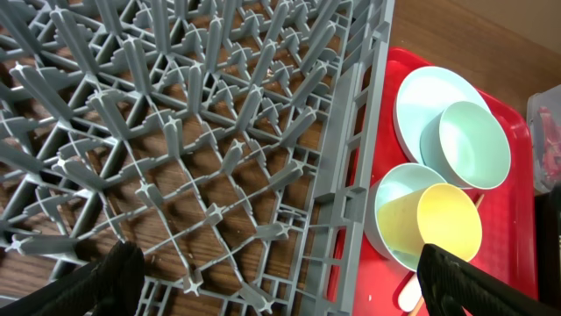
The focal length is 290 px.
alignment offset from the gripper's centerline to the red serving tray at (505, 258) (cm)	31.2 right, 22.4 down
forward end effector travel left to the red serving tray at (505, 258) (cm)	22.0
